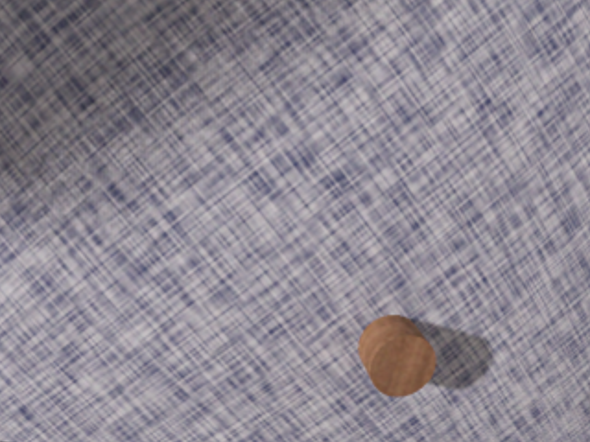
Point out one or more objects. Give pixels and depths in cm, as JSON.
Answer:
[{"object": "cylinder", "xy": [397, 356], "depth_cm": 22.7}]

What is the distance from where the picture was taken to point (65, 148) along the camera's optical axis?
8.38 inches

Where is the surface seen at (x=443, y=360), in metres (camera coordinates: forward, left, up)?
(0.255, -0.066, -0.061)

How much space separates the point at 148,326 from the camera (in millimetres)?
234

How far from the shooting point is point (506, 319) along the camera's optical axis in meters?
0.254

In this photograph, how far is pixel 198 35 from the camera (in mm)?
210

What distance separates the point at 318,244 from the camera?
0.235m

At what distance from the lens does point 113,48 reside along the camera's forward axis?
0.207m

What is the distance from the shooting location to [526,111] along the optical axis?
23.3 centimetres

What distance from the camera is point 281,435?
0.831 ft
